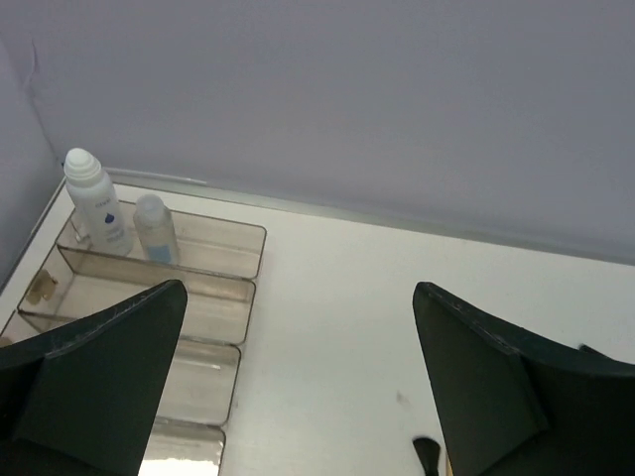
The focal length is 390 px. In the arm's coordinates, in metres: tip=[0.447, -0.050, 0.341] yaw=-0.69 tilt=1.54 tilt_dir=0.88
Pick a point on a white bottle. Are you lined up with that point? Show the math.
White bottle: at (89, 185)
Going straight down, the gripper lands at: (249, 447)
Error right in the image ≈ -0.192 m
Error up in the image ≈ 0.206 m
Image right, in the arm's axes = (cos(yaw), sin(yaw)) = (cos(-0.69), sin(-0.69)) = (0.771, -0.637)
Image up, in the arm's axes = (-sin(yaw), cos(yaw)) = (0.637, 0.771)
Move = error right × image right + error up × image up = -0.192 × (0.771, -0.637) + 0.206 × (0.637, 0.771) = (-0.017, 0.281) m
Goal = tip + move = (0.447, -0.050) + (-0.017, 0.281) = (0.430, 0.231) m
Length of the move = √((-0.017)² + 0.281²) = 0.282 m
Lined up (within 0.02 m)? 0.282 ≥ 0.02, so no
